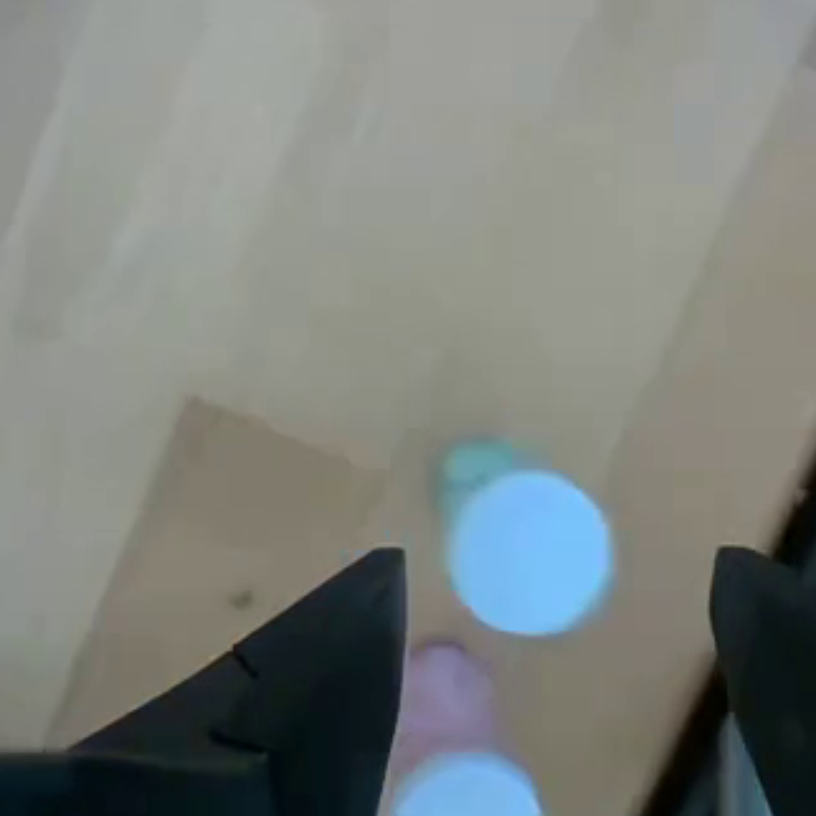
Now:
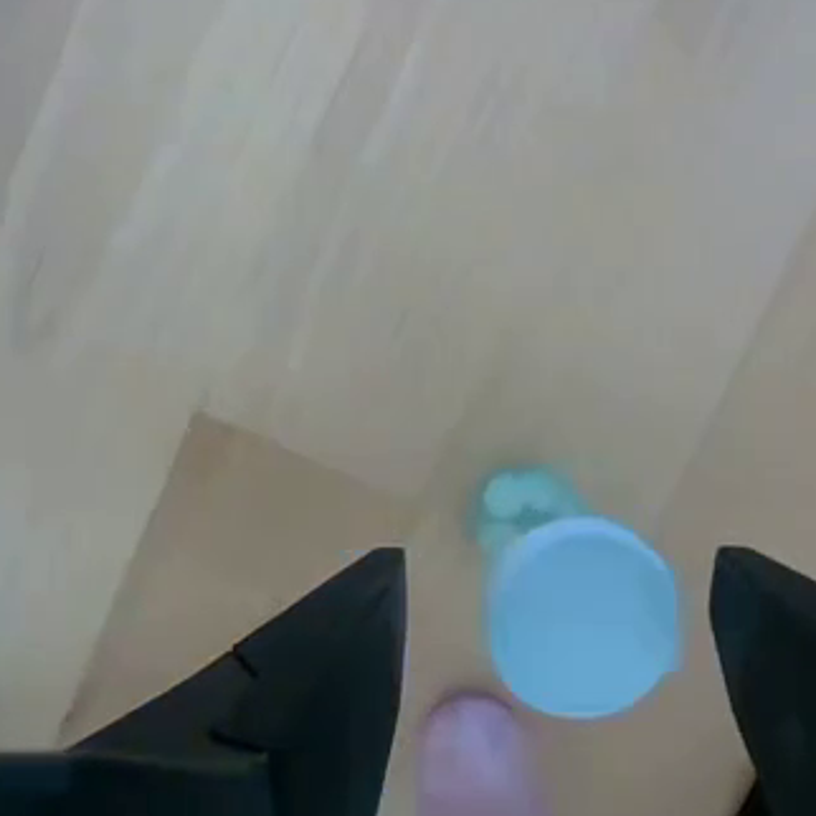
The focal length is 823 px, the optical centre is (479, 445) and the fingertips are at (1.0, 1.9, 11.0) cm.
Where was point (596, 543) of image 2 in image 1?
[537, 486]
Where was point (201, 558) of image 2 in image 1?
[196, 528]
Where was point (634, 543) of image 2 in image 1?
[575, 493]
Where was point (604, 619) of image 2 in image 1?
[545, 548]
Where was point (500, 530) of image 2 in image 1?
[460, 493]
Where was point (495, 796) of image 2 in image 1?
[460, 720]
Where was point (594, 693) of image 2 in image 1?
[545, 613]
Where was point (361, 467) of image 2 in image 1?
[335, 443]
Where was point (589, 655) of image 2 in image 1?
[534, 578]
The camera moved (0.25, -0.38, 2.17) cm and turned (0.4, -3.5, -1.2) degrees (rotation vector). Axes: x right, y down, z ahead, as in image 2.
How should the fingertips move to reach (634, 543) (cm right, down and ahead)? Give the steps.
Same point in image 1: (575, 493)
Lens distortion: small
Corrected for the turn = (575, 493) rotated by (-0.4, 3.5, 1.2) degrees = (625, 502)
Disparity in y = 502 - 543 = -41 px
Pixels from centre = 502 - 445 = 57 px
Depth = (focal length * move down - pixels from centre * move ahead) / disparity = (823 * (-0.38) - 57 * 2.17) / (-41) = (-312.74 - 123.69) / (-41) = -436.43 / (-41) = 10.6 cm
Right of the camera = (x - centre x) * depth / focal length = (634 - 479) * 10.6 / 823 = 2.0 cm
Down from the camera = (y - centre y) * depth / focal length = (543 - 445) * 10.6 / 823 = 1.3 cm
Offset = (right, down, depth) - fingertips = (2.0, 1.3, 10.6) - (1.0, 1.9, 11.0) = (1.0, -0.6, -0.4) cm
Between the fingers? yes
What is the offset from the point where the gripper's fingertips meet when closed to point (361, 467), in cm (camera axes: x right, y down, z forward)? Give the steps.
Same point in image 1: (335, 443)
Lens distortion: small
Corrected for the turn = (335, 443) rotated by (-0.4, 3.5, 1.2) degrees = (386, 446)
Disparity in x = 386 - 361 = 25 px
Pixels from centre = 386 - 479 = -93 px
Depth = (focal length * move right - pixels from centre * move ahead) / disparity = (823 * 0.25 - (-93) * 2.17) / 25 = (205.75 - (-201.81)) / 25 = 407.56 / 25 = 16.3 cm
Right of the camera = (x - centre x) * depth / focal length = (361 - 479) * 16.3 / 823 = -2.3 cm
Down from the camera = (y - centre y) * depth / focal length = (467 - 445) * 16.3 / 823 = 0.4 cm
Offset = (right, down, depth) - fingertips = (-2.3, 0.4, 16.3) - (1.0, 1.9, 11.0) = (-3.3, -1.5, 5.3) cm
Between the fingers? no
